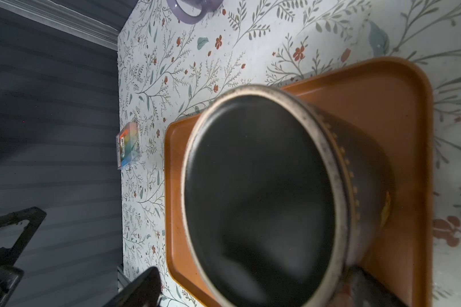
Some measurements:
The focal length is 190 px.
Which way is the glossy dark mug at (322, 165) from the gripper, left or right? right
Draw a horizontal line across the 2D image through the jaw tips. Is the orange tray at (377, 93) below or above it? above
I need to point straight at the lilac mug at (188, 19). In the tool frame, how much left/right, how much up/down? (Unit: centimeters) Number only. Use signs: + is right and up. (-8.1, 13.4)
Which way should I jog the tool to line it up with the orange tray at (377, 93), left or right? right
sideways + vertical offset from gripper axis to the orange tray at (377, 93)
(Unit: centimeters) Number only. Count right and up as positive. (9.5, 6.8)
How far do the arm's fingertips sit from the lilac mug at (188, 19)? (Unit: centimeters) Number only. 28.2
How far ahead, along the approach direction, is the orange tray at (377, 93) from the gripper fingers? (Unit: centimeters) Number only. 9.2
